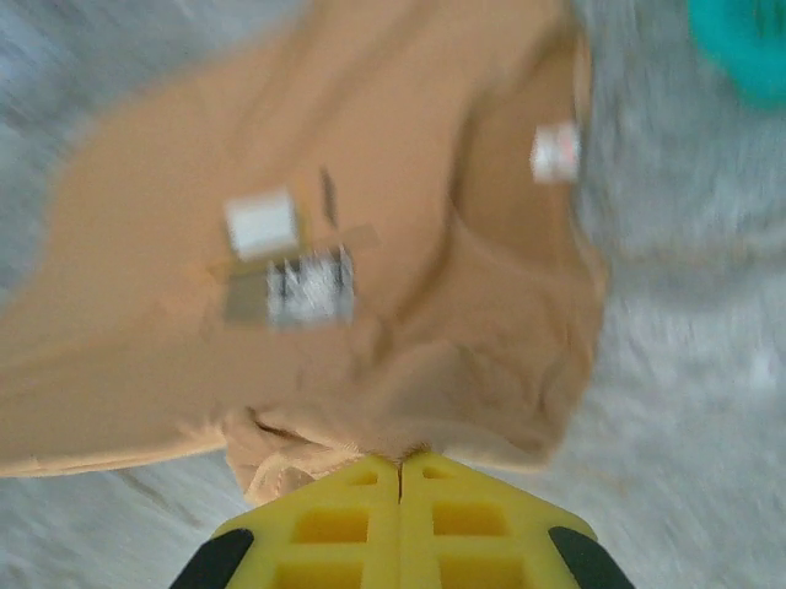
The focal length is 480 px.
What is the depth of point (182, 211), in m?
0.461
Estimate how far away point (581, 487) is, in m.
0.280
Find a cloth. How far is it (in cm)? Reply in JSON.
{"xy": [419, 98], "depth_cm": 36.5}
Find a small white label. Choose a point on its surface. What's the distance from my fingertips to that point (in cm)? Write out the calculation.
Where the fingertips would meet: at (400, 476), depth ≈ 9.3 cm
Small white label: at (555, 158), depth ≈ 31.5 cm
Forward = object depth - fingertip depth = 31.5 - 9.3 = 22.2 cm
Right of the fingertips ≈ 10.5 cm
Down from the fingertips ≈ -12.5 cm
Straight-line distance = sqrt(forward^2 + right^2 + down^2) = sqrt(22.2^2 + 10.5^2 + (-12.5)^2) = 27.6 cm
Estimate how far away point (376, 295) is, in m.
0.348
